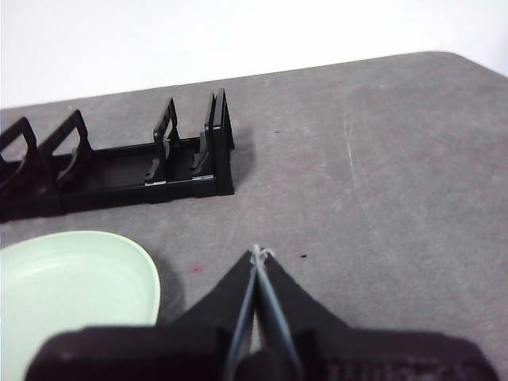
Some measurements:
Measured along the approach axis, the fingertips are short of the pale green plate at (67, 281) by 138 millimeters.
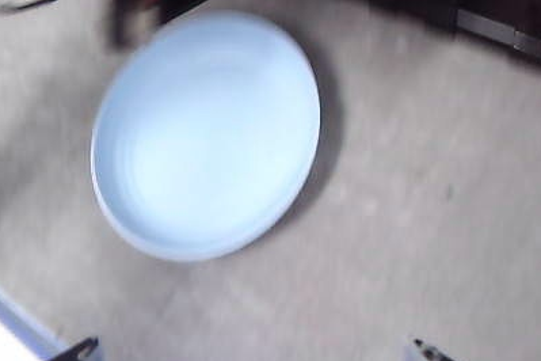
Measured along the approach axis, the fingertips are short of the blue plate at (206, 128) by 394 millimeters.
